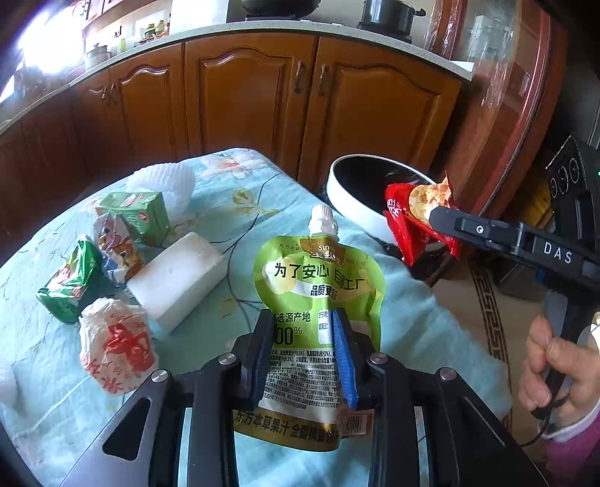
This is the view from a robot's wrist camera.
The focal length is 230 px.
Q: I'd like to know the distance between pixel <143, 267> and the green juice pouch at <318, 292>. (in mm) Roughly is fine. Say it as you would aloud.
A: One hundred fifty-seven millimetres.
Q: I'd like to know the distance between the green carton at <138, 214> and the crumpled cartoon wrapper at <116, 244>. (in mm) Roughly is fine. Say it as you would aloud.
A: Forty-seven millimetres.
Q: I'd like to know the distance between the red-and-white paper ball at <116, 341> and the white foam block at <180, 277>. (in mm) Roughly is fine. Say it as you would aloud.
A: Seventy-six millimetres.
Q: I'd like to know the distance between pixel <236, 378> and the floral tablecloth at <232, 202>. (in mm) Roughly is fine. Say it as you would aloud.
A: Two hundred thirty-eight millimetres.
Q: I'd like to know the distance between pixel <122, 150> and pixel <293, 200>. (in mm) Roughly is fine. Say it as you would aloud.
A: One thousand one hundred twenty-six millimetres.
